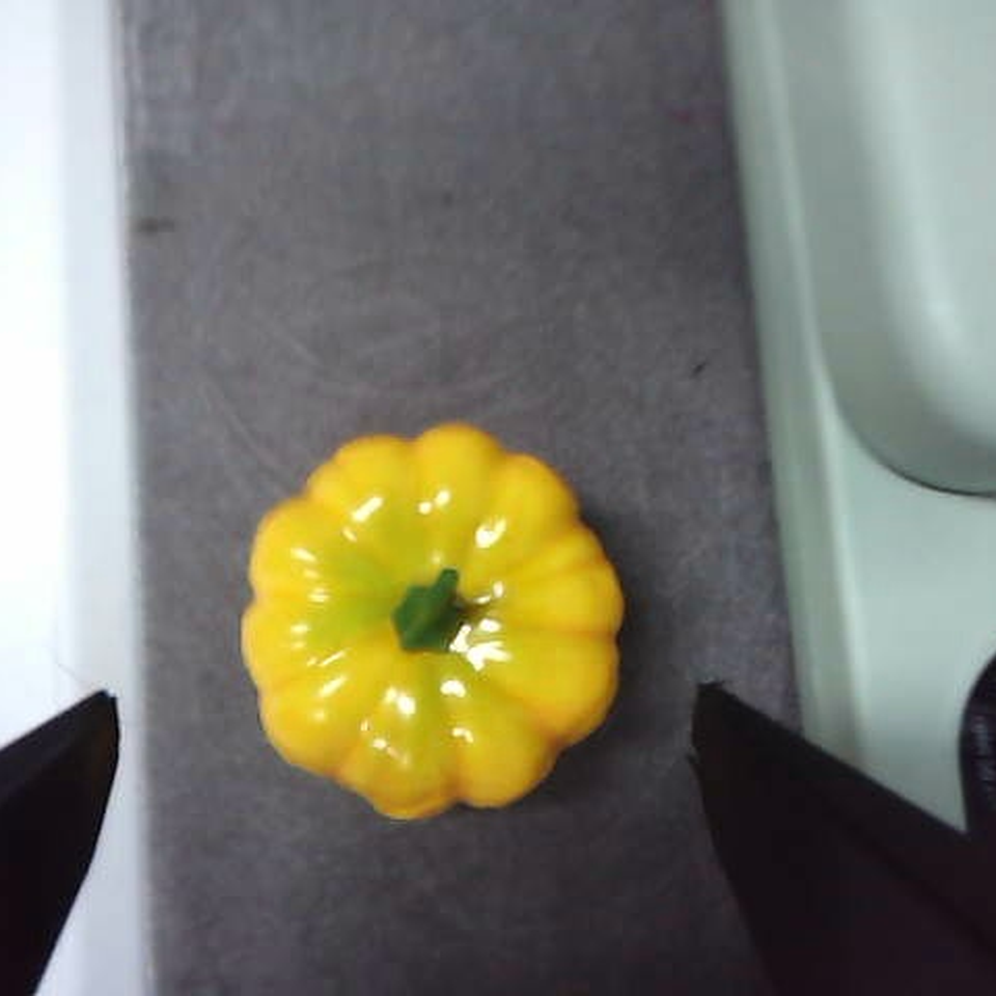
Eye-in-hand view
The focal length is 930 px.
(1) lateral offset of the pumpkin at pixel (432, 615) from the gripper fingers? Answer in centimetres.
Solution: right 0.4 cm
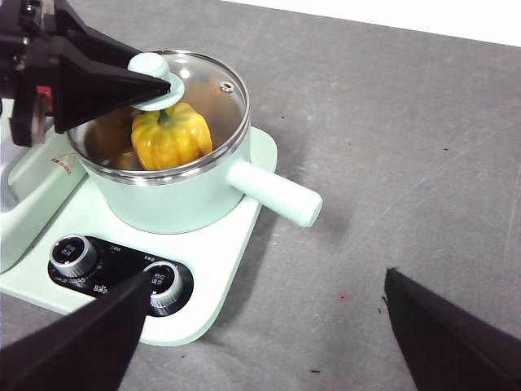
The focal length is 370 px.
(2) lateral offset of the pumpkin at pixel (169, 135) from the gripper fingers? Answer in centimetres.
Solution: left 9.6 cm
